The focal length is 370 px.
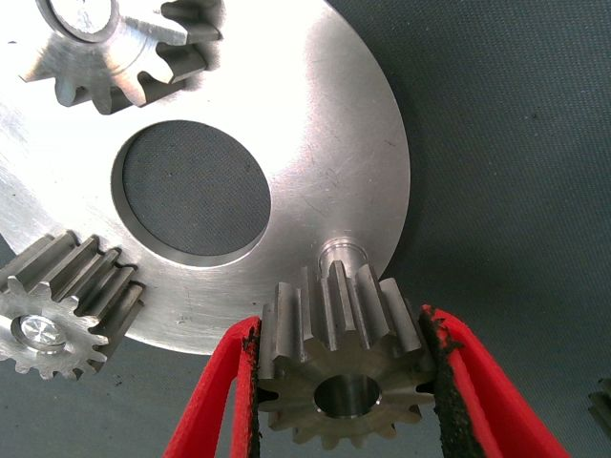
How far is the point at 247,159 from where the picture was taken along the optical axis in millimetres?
116

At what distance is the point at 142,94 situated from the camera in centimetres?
7.7

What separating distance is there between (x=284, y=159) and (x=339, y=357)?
59 millimetres

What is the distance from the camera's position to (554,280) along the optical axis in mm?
138

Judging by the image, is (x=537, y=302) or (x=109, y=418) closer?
(x=537, y=302)

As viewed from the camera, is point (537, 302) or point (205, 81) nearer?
point (205, 81)

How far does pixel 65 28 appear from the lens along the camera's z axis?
7.4 centimetres

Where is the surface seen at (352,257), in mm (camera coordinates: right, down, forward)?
(13, 11, 119)

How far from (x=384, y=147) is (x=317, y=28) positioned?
0.04m

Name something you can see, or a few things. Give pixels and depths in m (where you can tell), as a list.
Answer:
- plate (315, 142): 0.108 m
- smaller gear (342, 366): 0.080 m
- short peg (342, 256)

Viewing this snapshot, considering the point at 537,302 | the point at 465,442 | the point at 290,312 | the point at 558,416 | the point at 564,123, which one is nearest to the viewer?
the point at 465,442

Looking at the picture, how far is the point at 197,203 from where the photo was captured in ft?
0.41

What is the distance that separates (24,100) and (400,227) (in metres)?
0.12

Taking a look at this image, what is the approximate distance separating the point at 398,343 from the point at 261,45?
8.2 cm

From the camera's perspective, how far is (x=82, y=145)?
0.11 m

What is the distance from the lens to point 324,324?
8.3 cm

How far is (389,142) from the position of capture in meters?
0.11

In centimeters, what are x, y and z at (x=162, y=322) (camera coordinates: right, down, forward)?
(-5.6, 3.7, 13.8)
